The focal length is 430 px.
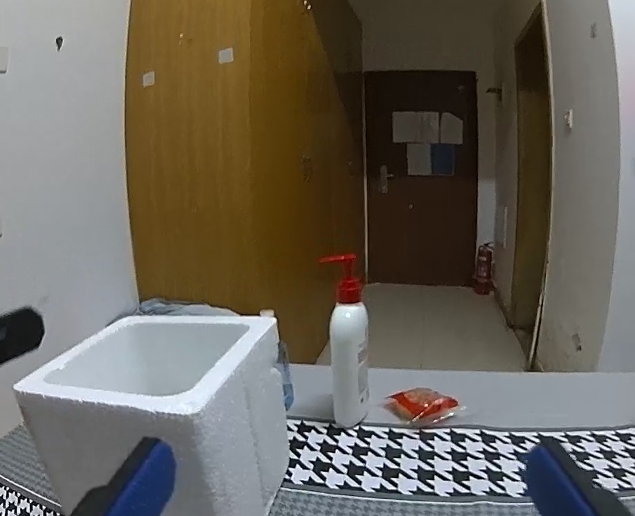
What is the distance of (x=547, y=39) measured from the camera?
1.720 m

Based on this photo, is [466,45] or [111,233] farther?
[466,45]

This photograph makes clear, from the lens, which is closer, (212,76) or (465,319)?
(212,76)

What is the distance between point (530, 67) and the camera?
234.1cm

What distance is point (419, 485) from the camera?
0.362 metres

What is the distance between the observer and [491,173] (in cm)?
363.0

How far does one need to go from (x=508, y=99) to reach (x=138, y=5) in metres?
2.600

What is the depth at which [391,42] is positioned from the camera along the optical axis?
3.644m

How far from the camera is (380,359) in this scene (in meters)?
2.405

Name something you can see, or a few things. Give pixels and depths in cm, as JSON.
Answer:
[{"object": "pump bottle", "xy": [351, 361], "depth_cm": 45.8}]

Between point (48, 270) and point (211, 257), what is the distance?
0.644 meters

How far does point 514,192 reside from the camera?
276.2cm

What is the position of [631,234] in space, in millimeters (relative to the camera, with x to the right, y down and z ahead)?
(1011, -115, 1108)

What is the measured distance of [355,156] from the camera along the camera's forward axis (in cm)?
353.3

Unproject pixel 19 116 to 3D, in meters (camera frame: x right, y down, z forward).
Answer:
(-0.979, -0.504, 1.088)

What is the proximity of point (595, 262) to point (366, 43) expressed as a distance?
126.76 inches

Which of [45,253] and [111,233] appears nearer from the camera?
[45,253]

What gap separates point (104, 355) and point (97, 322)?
133.2 cm
